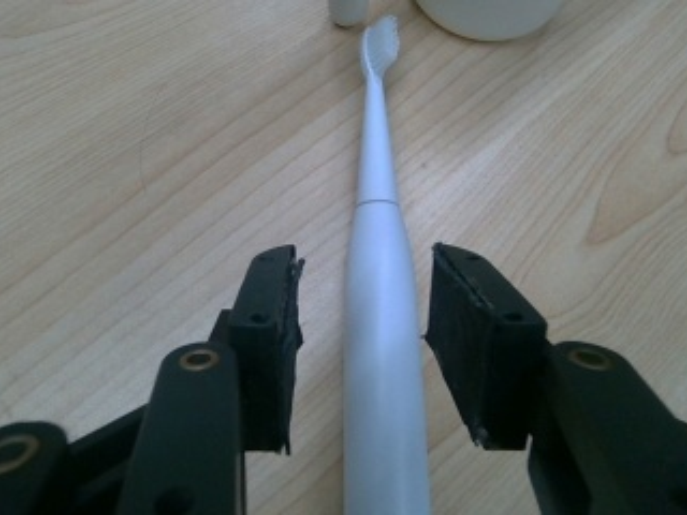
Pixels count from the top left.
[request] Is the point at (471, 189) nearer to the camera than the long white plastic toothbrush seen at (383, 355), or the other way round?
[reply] The long white plastic toothbrush seen at (383, 355), I think.
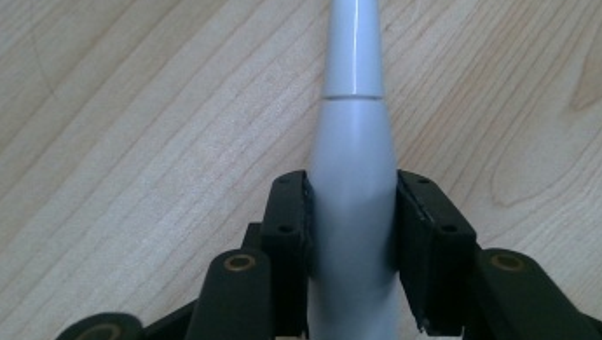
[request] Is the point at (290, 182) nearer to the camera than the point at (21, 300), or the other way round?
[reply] The point at (290, 182), I think.
